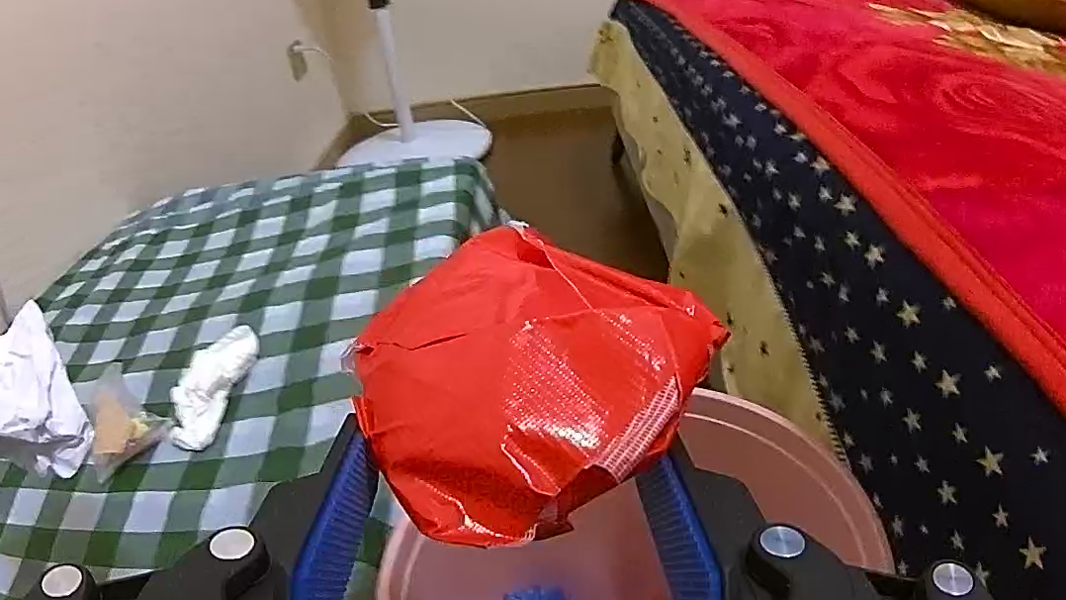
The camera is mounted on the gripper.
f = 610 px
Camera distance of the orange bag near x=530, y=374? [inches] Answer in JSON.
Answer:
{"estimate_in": 4.2}
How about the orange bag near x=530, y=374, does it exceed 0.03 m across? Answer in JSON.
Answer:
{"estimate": true}
